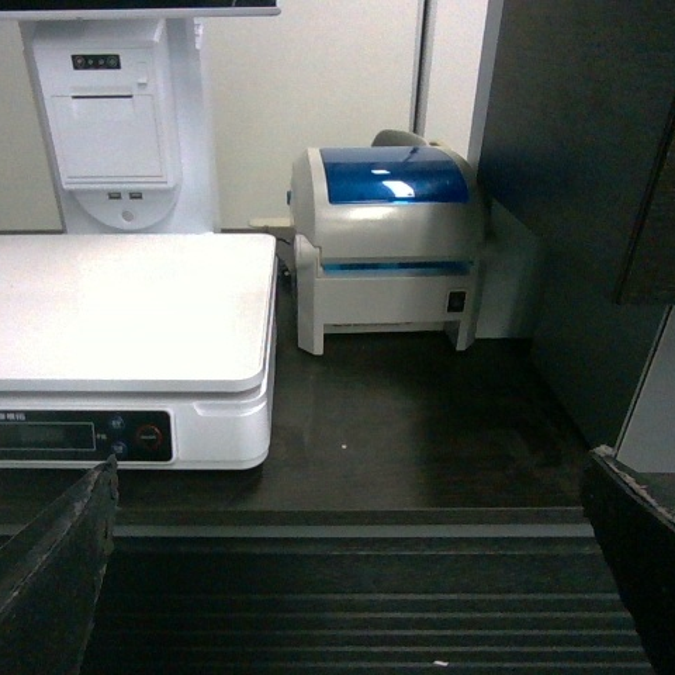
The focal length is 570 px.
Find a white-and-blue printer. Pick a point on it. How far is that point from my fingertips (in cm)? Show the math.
Where the fingertips would meet: at (339, 479), depth ≈ 10.1 cm
White-and-blue printer: at (387, 218), depth ≈ 49.0 cm
Ahead = object depth - fingertip depth = 49.0 - 10.1 = 38.9 cm
Right of the fingertips ≈ 7.5 cm
Down from the fingertips ≈ -13.7 cm
Straight-line distance = √(ahead² + right² + down²) = √(38.9² + 7.5² + (-13.7)²) = 41.9 cm
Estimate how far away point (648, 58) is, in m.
0.253
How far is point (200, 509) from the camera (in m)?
0.382
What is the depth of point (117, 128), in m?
0.584
